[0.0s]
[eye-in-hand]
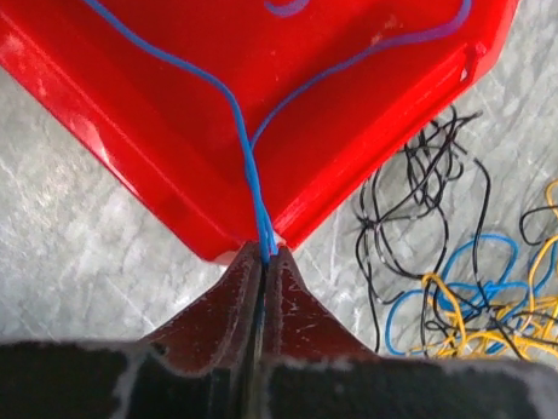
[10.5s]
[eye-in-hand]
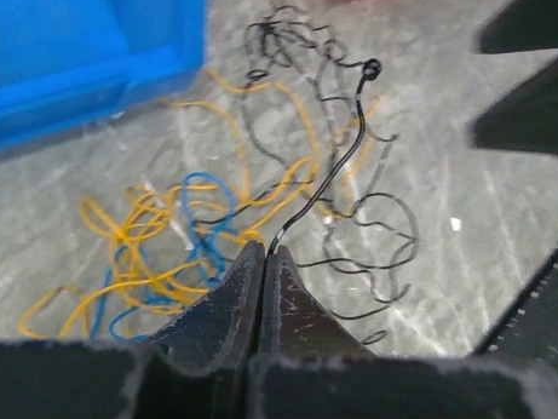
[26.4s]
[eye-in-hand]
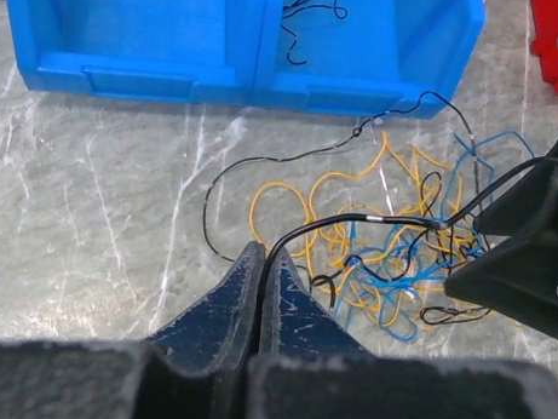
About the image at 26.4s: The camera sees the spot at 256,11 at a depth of 32.4 centimetres.
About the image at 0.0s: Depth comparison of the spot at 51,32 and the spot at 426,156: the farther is the spot at 426,156.
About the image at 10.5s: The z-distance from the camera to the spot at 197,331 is 8.5 centimetres.
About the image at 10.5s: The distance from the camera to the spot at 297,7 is 36.4 centimetres.
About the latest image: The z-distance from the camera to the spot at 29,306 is 35.0 centimetres.
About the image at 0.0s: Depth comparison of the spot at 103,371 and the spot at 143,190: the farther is the spot at 143,190.
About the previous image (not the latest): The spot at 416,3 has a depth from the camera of 41.5 centimetres.
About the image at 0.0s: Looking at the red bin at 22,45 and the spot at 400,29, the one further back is the spot at 400,29.
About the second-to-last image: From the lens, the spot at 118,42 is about 30.0 centimetres away.
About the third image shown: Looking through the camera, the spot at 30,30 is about 31.7 centimetres away.
